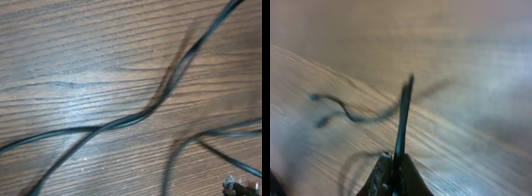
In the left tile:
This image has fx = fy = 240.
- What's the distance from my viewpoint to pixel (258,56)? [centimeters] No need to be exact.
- About 32 cm.
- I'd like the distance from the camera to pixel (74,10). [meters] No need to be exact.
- About 0.24 m.
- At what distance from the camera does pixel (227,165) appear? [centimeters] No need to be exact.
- About 28 cm.
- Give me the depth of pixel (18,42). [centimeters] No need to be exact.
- About 22 cm.
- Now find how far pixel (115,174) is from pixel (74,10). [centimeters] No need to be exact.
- About 17 cm.
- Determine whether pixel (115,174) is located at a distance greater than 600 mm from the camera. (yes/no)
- No.
